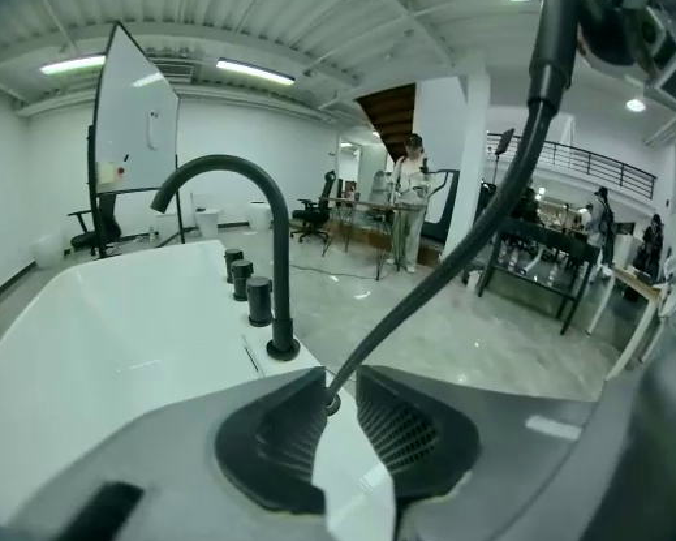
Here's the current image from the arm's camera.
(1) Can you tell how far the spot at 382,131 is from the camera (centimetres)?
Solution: 363.2 cm.
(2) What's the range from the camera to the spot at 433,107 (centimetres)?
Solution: 220.4 cm.
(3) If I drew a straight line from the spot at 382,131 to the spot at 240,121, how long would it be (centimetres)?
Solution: 286.7 cm.
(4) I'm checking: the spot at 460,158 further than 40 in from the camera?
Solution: Yep.
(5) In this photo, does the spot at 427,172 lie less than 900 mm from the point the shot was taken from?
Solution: Nope.
